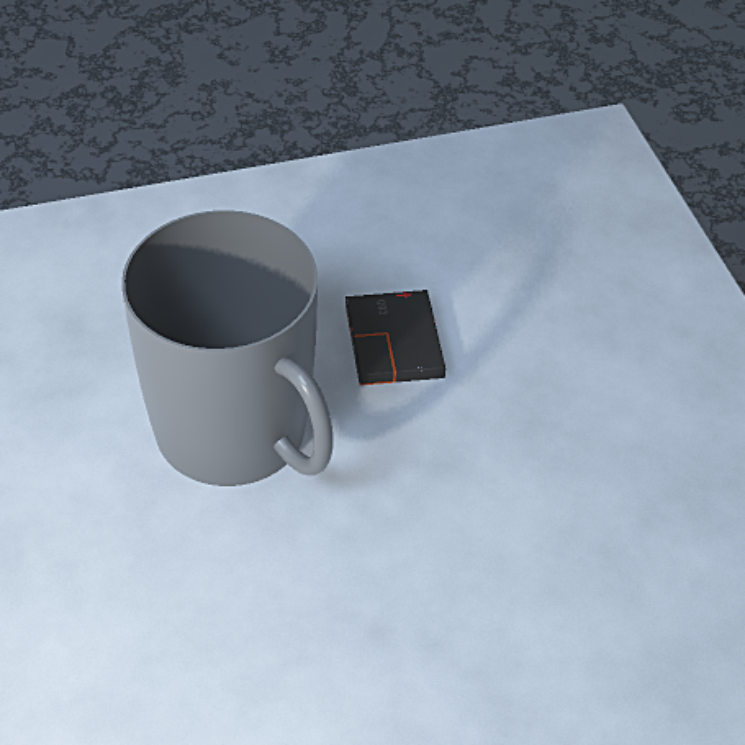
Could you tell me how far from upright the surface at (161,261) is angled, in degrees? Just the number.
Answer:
1
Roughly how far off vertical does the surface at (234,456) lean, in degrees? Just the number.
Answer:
5
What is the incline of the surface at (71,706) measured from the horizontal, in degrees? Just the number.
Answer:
0
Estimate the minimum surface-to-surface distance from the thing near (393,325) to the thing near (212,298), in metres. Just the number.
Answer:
0.036
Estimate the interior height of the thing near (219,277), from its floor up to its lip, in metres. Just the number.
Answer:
0.116
